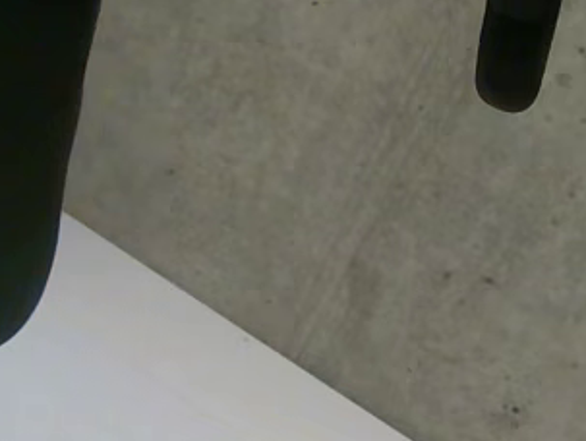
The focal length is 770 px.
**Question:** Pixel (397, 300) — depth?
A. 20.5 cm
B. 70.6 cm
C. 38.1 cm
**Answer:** B

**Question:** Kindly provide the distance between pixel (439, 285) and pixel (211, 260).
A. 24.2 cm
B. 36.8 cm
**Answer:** A

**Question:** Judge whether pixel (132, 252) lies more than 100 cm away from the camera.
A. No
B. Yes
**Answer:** A

